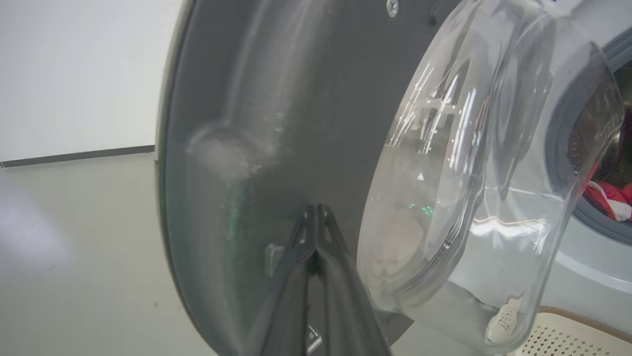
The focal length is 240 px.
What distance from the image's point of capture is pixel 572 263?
38.7 centimetres

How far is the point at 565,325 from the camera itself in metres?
0.397

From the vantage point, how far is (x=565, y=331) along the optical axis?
0.399 m
